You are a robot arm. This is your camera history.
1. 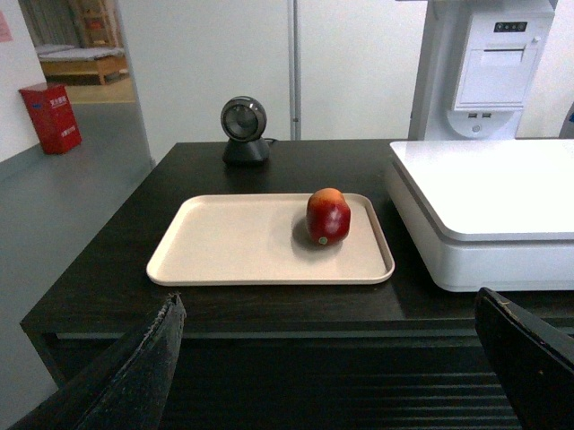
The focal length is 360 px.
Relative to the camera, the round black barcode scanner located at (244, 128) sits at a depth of 73 cm.
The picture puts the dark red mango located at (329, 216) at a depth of 47 cm.
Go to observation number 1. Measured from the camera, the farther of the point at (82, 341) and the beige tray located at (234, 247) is the beige tray located at (234, 247).
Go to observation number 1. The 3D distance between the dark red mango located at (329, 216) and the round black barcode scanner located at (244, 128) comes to 35 cm.
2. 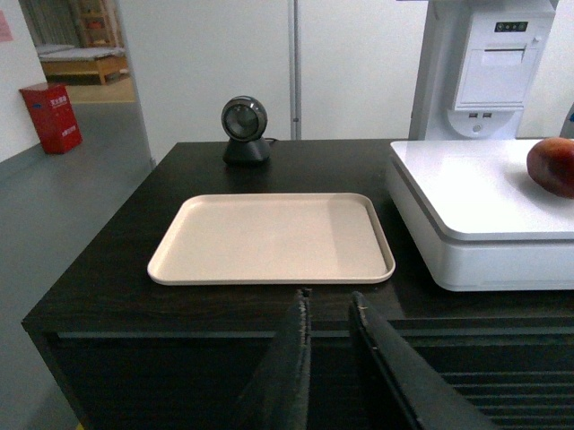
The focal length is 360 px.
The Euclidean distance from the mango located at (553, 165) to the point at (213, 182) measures 52 cm.
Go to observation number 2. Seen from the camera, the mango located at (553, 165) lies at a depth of 40 cm.
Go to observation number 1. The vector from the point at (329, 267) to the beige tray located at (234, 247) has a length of 14 cm.
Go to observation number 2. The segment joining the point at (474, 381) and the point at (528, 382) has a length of 6 cm.
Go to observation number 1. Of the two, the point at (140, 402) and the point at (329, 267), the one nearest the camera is the point at (140, 402).
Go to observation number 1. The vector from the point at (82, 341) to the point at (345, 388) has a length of 31 cm.
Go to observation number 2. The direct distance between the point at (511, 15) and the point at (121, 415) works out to 78 cm.
